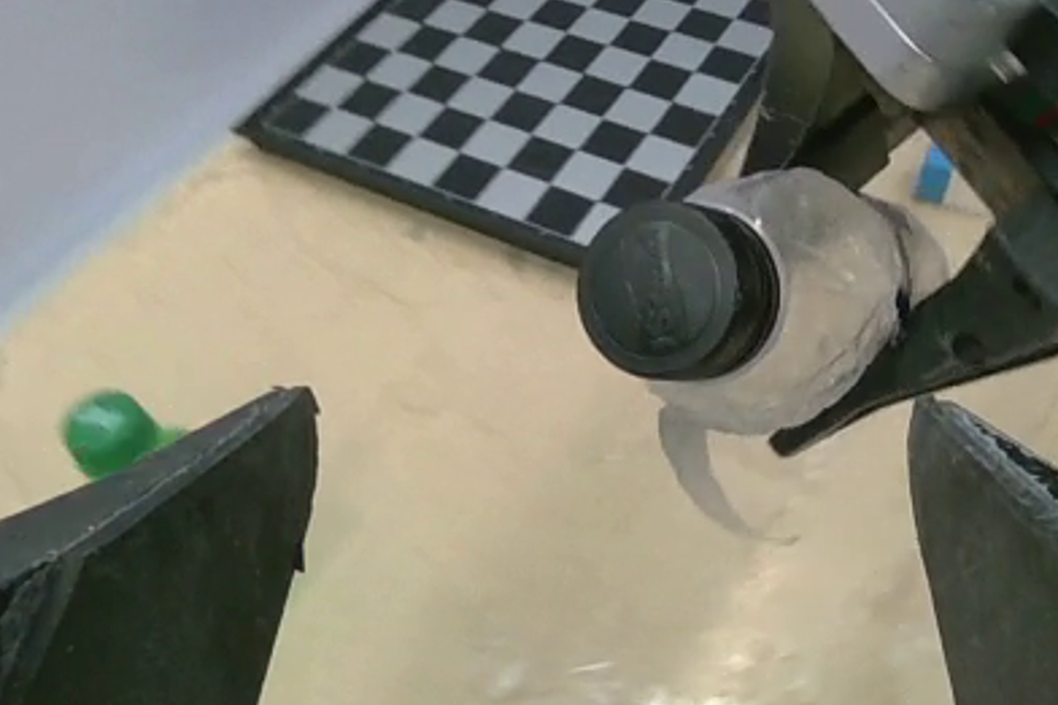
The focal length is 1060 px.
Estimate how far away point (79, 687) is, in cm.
8.7
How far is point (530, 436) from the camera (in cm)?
58.4
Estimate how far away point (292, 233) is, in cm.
68.9
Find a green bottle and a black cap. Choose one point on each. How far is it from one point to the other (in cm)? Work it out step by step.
Green bottle: at (106, 430), depth ≈ 40.5 cm
Black cap: at (678, 276), depth ≈ 17.1 cm
Difference in the image plane ≈ 23.0 cm
Depth difference = 40.5 - 17.1 = 23.4 cm
Distance = sqrt(difference in the image plane^2 + depth difference^2) = sqrt(23.0^2 + 23.4^2) = 32.8 cm
